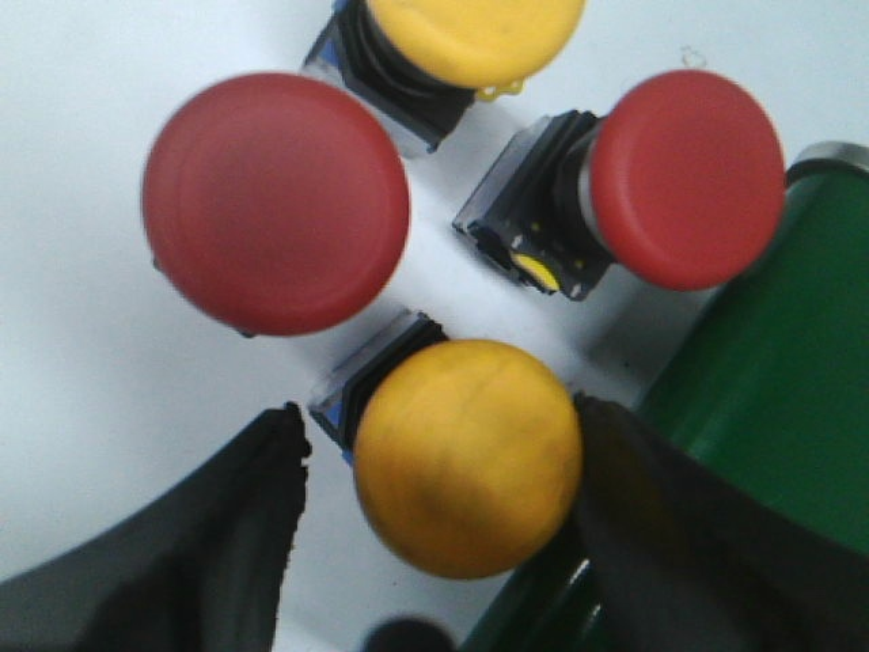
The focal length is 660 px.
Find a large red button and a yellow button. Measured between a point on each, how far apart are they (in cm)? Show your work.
Large red button: pixel (276, 205), depth ≈ 9.5 cm
Yellow button: pixel (469, 455), depth ≈ 10.6 cm
Offset across the image ≈ 4.7 cm
Depth offset = 10.6 − 9.5 = 1.1 cm
Total distance = √(offset across the image² + depth offset²) = √(4.7² + 1.1²) = 4.8 cm
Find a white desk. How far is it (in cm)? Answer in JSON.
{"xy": [82, 110], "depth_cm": 15.6}
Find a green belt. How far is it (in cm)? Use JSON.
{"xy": [775, 394], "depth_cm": 13.0}
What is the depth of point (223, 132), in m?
0.093
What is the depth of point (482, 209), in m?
0.162
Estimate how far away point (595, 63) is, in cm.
19.2
